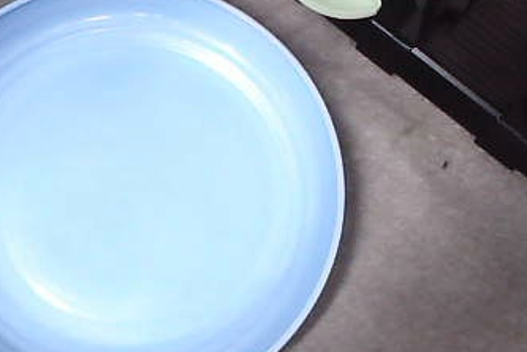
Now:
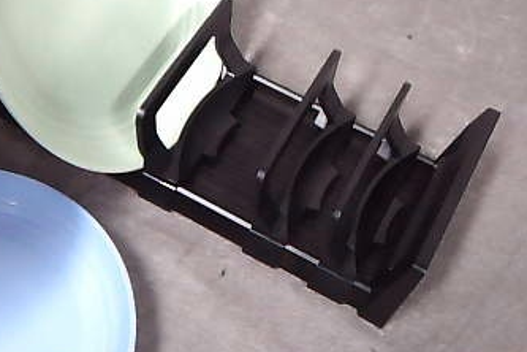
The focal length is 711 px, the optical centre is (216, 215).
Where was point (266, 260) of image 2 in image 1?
[503, 159]
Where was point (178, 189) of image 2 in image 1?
[414, 51]
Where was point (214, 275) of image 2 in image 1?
[434, 165]
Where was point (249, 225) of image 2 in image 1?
[498, 115]
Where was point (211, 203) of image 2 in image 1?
[454, 78]
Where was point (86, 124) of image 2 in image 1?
out of view
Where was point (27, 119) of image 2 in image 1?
out of view
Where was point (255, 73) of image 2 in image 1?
out of view
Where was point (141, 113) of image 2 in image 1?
out of view
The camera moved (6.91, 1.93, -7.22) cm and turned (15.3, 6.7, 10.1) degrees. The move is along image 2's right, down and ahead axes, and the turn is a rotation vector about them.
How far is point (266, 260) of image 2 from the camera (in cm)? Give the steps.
Match in image 1: (503, 159)
Lens distortion: small
Without the rotation = (503, 159) rotated by (-15.3, -6.7, -10.1) degrees = (414, 307)
Parallax in x = 414 - 266 = 148 px
Pixels from centre = 414 - 216 = 198 px
Depth = (focal length * move right - pixels from centre * move ahead) / parallax = (711 * 6.91 - 198 * (-7.22)) / 148 = (4913.01 - (-1429.56)) / 148 = 6342.57 / 148 = 42.9 cm
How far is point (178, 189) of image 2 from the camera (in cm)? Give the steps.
Match in image 1: (414, 51)
Lens distortion: small
Without the rotation = (414, 51) rotated by (-15.3, -6.7, -10.1) degrees = (309, 221)
Parallax in x = 309 - 178 = 131 px
Pixels from centre = 309 - 216 = 93 px
Depth = (focal length * move right - pixels from centre * move ahead) / parallax = (711 * 6.91 - 93 * (-7.22)) / 131 = (4913.01 - (-671.46)) / 131 = 5584.47 / 131 = 42.6 cm
